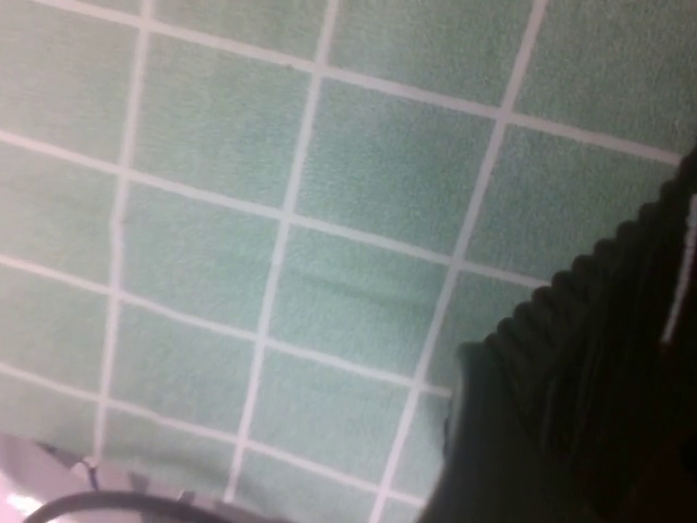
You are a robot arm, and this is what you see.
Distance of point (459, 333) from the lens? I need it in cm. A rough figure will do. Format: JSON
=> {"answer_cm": 18}
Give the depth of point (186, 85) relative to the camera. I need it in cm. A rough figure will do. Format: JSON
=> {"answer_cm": 18}
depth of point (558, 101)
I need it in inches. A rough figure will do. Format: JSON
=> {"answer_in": 6}
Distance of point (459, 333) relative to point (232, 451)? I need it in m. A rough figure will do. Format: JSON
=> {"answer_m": 0.08}
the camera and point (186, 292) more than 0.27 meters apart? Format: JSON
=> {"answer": false}
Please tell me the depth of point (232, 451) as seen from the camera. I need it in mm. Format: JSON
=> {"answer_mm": 214}
